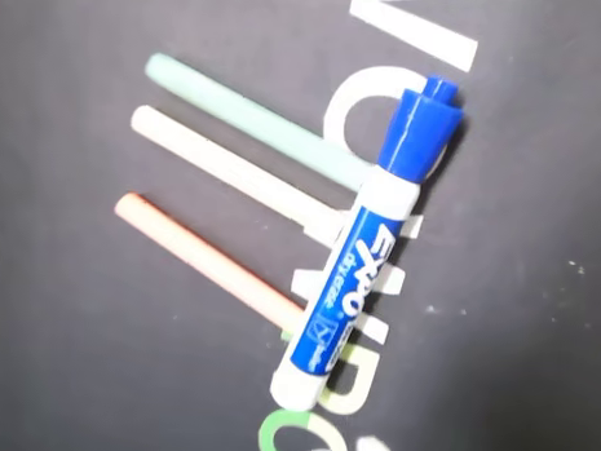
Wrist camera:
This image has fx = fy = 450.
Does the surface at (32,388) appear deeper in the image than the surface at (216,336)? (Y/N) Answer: Y
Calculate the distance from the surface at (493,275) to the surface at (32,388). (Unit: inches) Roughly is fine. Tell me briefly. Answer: I'd say 9 in.
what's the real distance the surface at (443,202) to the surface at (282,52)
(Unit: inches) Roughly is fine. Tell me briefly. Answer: They're about 3 in apart.
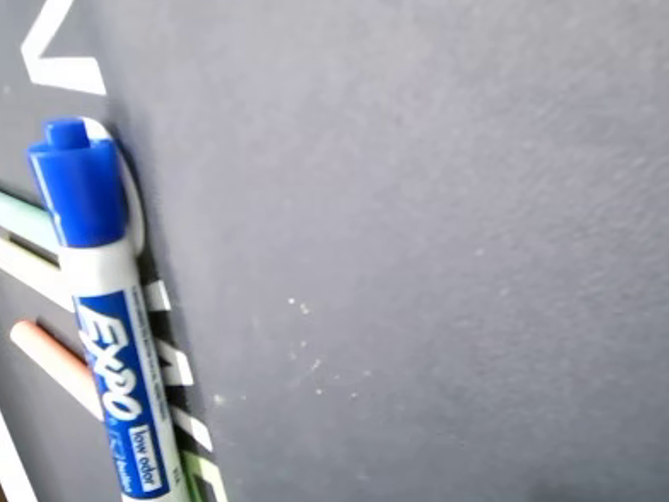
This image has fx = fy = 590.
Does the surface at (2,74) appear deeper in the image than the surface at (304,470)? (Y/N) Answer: Y
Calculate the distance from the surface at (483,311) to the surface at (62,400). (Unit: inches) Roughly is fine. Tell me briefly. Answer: I'd say 8 in.
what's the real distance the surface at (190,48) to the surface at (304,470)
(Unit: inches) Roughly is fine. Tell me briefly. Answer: They're about 4 in apart.
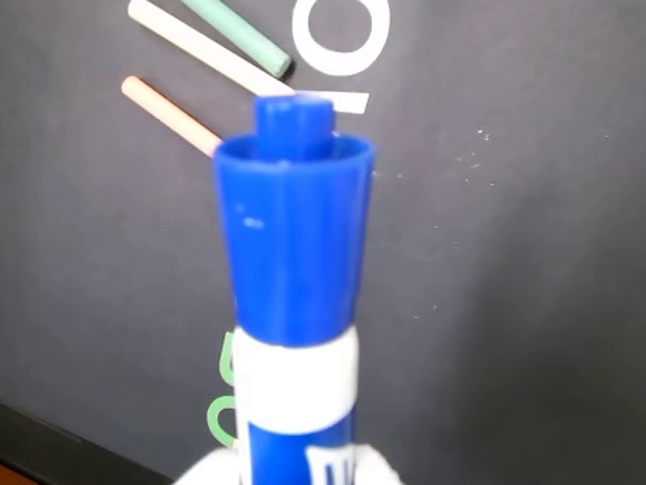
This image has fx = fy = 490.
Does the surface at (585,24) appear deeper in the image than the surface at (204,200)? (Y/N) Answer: N
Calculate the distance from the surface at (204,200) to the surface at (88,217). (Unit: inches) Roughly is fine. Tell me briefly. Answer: I'd say 3 in.
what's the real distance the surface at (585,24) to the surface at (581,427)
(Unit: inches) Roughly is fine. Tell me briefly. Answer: They're about 7 in apart.
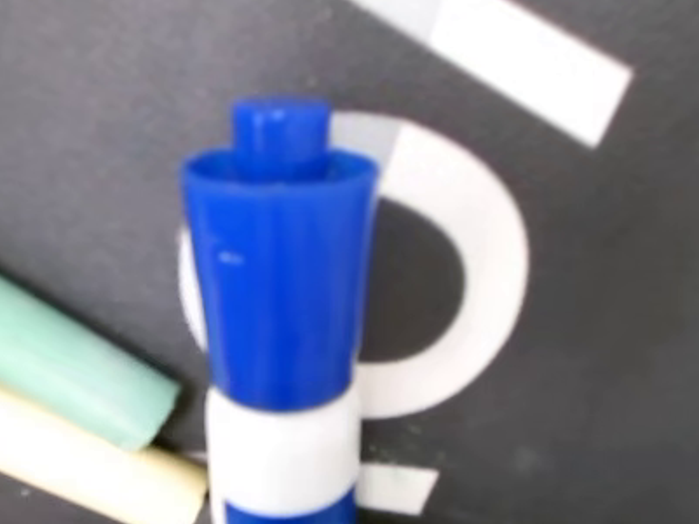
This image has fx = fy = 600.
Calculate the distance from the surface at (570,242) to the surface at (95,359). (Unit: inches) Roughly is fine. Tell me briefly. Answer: I'd say 2 in.
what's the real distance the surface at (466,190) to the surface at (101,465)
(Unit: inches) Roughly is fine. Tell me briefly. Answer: They're about 2 in apart.
